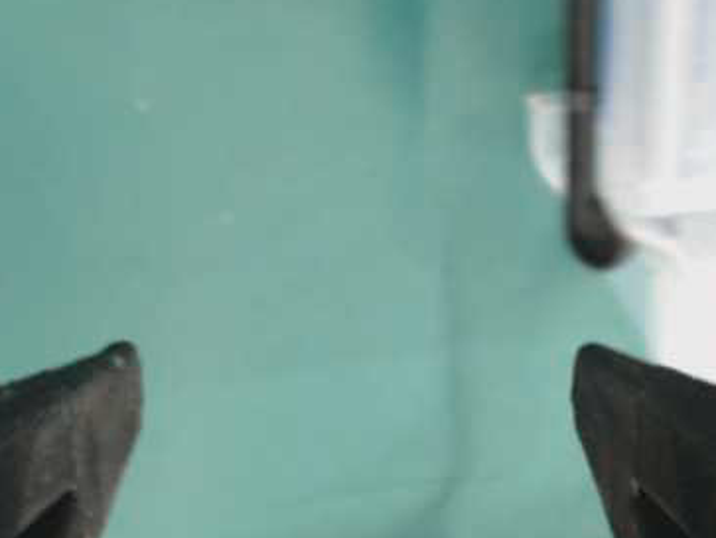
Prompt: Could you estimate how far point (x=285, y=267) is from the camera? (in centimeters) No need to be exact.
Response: That's 43 centimeters.

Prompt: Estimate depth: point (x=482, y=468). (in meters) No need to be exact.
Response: Depth: 0.48 meters.

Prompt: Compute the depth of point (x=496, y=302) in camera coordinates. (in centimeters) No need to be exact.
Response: It's roughly 45 centimeters from the lens.

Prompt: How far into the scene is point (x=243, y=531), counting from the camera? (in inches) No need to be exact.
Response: I'd estimate 19 inches.

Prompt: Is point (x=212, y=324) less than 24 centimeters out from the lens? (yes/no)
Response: no

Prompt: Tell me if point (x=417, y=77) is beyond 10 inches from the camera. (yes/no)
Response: yes

